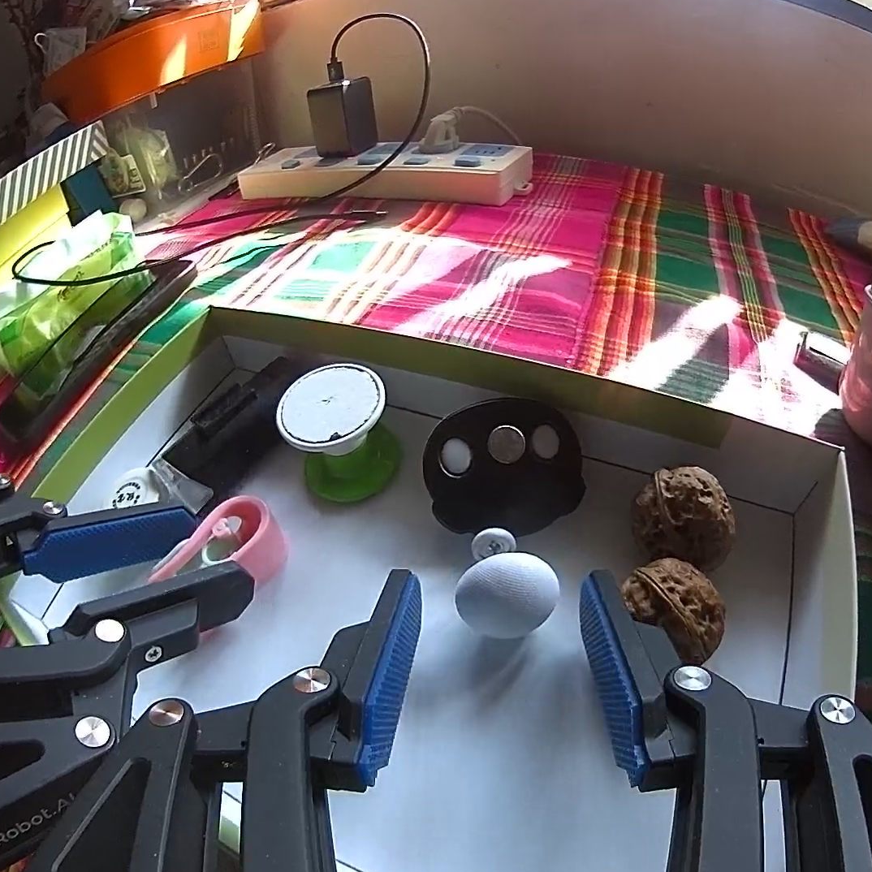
- Is there more horizontal room between the plaid cloth at 645,278 and the right edge of the photo than between it and the left edge?
A) no
B) yes
- A) no
- If the image were flipped top to bottom before planning, on which side, right or left, would the plaid cloth at 645,278 appear?
A) right
B) left
- A) right
